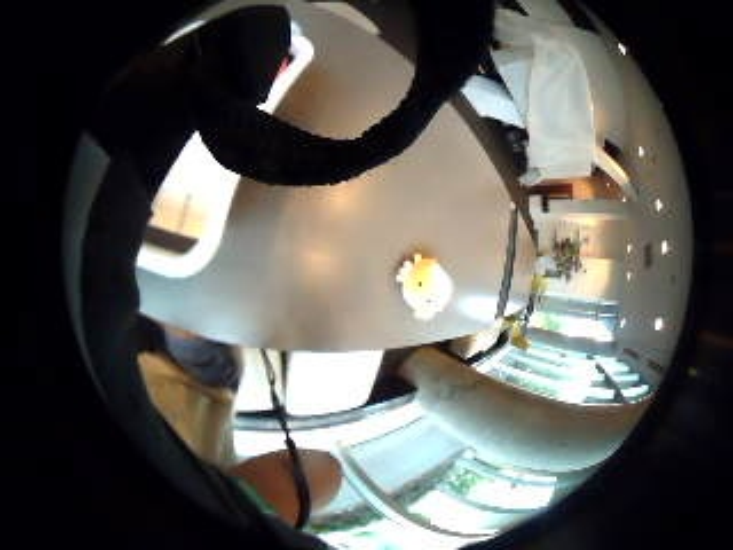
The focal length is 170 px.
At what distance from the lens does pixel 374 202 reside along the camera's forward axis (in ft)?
1.21

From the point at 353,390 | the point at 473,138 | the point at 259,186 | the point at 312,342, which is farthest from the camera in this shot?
the point at 353,390

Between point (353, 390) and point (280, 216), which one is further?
point (353, 390)

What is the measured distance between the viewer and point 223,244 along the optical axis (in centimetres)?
23.0

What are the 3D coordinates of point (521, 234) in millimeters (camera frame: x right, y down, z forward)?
(1172, -236, 1073)

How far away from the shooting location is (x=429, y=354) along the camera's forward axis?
1.40 meters

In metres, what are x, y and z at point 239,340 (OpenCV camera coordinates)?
(-0.260, 0.148, 0.266)

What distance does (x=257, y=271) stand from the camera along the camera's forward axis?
270 millimetres

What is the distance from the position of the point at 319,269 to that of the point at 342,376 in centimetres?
74.6

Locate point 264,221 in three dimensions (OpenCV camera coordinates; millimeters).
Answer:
(-184, -75, 262)

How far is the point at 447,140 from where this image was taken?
460 millimetres

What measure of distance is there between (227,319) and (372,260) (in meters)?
0.32

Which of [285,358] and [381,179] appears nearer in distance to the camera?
[381,179]

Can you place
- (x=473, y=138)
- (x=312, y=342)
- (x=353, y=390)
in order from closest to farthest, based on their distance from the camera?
(x=312, y=342), (x=473, y=138), (x=353, y=390)

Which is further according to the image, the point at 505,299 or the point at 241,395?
the point at 505,299

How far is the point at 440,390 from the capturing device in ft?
3.46

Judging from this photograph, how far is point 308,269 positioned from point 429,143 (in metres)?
0.47

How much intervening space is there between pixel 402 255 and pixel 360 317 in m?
0.19

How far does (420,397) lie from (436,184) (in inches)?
58.18

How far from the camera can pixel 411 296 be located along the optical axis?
1.338 ft

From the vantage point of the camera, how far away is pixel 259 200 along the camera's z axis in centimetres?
25.1

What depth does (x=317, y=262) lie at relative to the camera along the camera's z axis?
32.8cm

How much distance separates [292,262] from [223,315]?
168 millimetres
